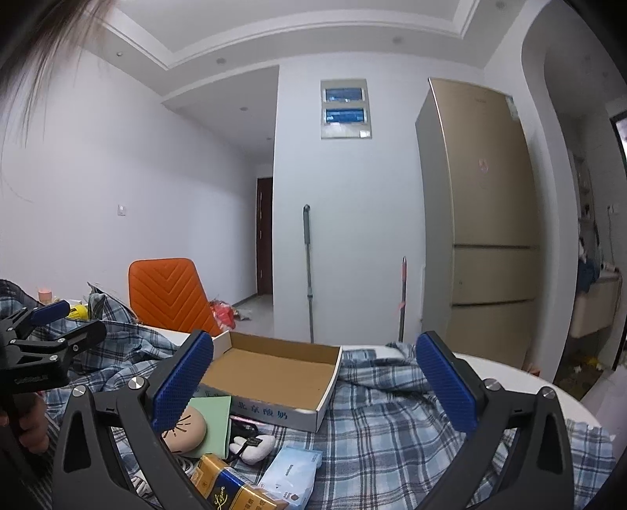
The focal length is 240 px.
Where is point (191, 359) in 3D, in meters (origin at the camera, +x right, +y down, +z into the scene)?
(-0.049, 0.040, 0.083)

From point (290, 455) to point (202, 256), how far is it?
286.9cm

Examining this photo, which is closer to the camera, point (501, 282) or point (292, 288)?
point (501, 282)

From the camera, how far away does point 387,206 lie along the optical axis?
1380 mm

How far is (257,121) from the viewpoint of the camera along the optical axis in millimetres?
2529

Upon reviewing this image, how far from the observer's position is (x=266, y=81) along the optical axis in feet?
5.552

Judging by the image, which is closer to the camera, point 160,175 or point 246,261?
point 160,175

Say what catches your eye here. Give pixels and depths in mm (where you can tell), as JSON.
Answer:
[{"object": "tissue pack", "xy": [292, 470]}, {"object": "small white plush", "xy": [252, 445], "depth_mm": 185}]

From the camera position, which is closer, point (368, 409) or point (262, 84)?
point (368, 409)

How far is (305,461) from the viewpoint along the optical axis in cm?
16.8

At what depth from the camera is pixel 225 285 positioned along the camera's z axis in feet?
10.789

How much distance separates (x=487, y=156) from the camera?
78.8cm

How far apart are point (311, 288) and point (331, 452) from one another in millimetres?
1274

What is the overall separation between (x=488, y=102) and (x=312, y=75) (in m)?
1.226

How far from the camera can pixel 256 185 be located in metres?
4.254

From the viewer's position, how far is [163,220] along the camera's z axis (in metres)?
2.015

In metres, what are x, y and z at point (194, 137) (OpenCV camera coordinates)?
(-1.401, -1.469, 2.327)

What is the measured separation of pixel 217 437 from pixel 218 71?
2372 mm
